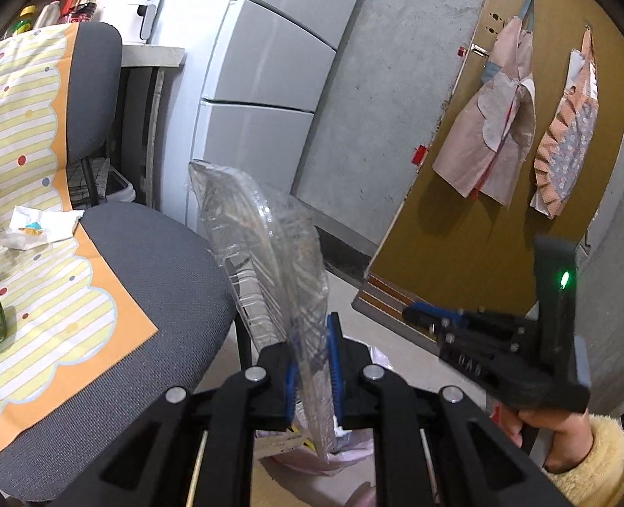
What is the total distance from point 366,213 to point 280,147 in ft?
1.467

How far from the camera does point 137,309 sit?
199 millimetres

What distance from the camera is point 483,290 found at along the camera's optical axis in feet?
2.837

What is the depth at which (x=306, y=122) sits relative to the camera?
842 millimetres

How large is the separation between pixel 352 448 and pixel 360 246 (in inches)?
34.07

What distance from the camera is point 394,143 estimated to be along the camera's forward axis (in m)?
0.872

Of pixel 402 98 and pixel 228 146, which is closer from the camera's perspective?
pixel 228 146

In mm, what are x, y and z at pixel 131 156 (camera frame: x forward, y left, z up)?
(634, 578, 318)

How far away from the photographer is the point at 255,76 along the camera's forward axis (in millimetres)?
516

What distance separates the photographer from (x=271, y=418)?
6.3cm

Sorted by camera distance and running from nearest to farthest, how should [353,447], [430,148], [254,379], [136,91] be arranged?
[254,379] < [353,447] < [136,91] < [430,148]

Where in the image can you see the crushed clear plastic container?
(267, 248)

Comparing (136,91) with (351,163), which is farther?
(351,163)

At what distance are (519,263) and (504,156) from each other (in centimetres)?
41.9

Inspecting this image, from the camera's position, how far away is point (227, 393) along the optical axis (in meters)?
0.067

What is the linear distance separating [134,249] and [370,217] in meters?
0.911

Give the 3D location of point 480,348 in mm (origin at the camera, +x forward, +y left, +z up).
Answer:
(135, -113, -62)

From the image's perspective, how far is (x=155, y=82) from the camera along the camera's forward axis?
0.425 m
